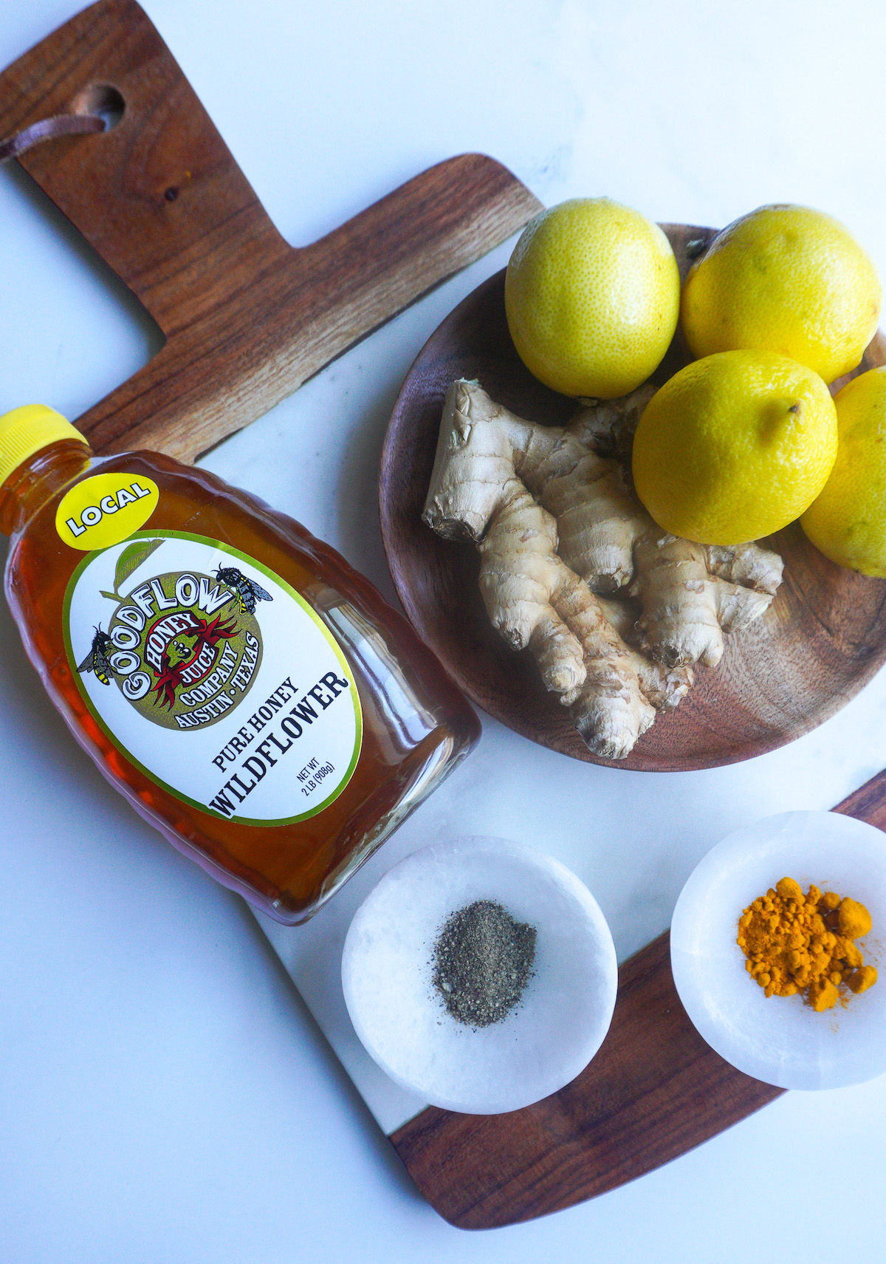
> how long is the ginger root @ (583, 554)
5.2 inches.
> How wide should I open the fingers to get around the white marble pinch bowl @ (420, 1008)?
4.0 inches.
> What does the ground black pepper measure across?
1.5 inches.
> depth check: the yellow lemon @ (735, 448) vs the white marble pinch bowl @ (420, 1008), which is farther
The white marble pinch bowl.
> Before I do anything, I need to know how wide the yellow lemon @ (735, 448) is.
2.6 inches.
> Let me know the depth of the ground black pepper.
16.4 inches.
